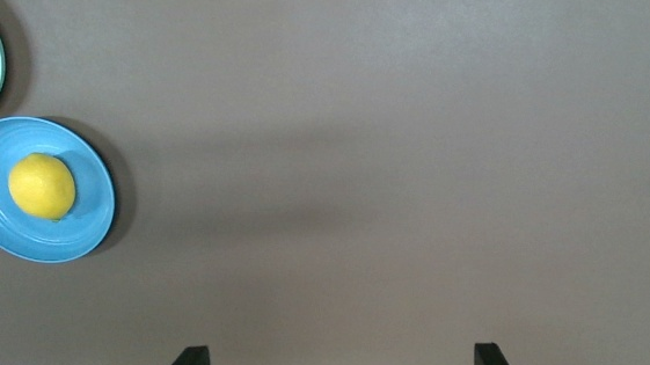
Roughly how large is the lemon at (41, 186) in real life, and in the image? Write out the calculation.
Physical size ≈ 7.6 cm
Edges: (36, 215), (48, 155)
Apparent size = √((48 - 36)² + (215 - 155)²) = 61 px
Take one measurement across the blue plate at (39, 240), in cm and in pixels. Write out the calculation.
Physical size ≈ 18.5 cm
Edges: (57, 124), (57, 261)
Apparent size = 261 - 124 = 137 px
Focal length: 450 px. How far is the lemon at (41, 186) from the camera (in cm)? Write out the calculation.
Depth = focal length · physical size / apparent size = 450 · 7.6 / 61 = 56.1 cm
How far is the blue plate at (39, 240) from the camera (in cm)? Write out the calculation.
Depth = focal length · physical size / apparent size = 450 · 18.5 / 137 = 60.8 cm
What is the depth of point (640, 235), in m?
0.612
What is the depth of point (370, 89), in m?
0.564
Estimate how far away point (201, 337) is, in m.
0.658
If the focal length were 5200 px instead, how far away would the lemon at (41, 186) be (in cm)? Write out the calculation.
Depth = focal length · physical size / apparent size = 5200 · 7.6 / 61 = 647.9 cm
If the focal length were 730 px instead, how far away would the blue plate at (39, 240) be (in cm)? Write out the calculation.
Depth = focal length · physical size / apparent size = 730 · 18.5 / 137 = 98.6 cm
